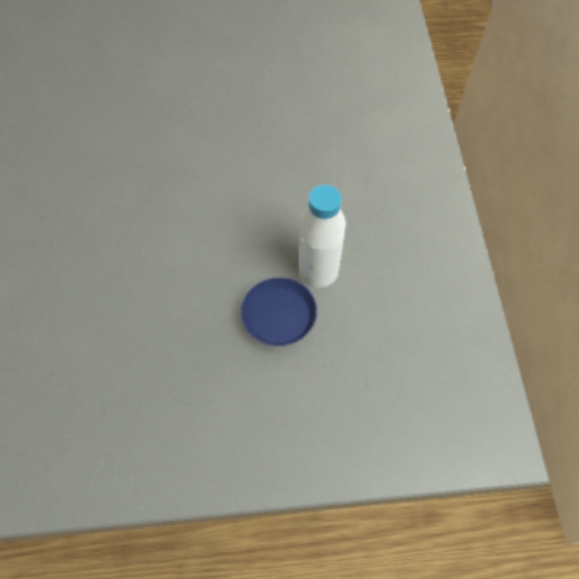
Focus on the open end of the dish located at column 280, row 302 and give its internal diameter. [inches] 3.0
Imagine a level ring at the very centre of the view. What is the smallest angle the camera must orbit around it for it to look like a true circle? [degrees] 28
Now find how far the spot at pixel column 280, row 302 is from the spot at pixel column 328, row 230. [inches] 4.5
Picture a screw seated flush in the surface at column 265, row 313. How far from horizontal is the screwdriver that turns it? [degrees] 90
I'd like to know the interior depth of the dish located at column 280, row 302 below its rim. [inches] 0.4
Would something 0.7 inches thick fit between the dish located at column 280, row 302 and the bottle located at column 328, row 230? No.
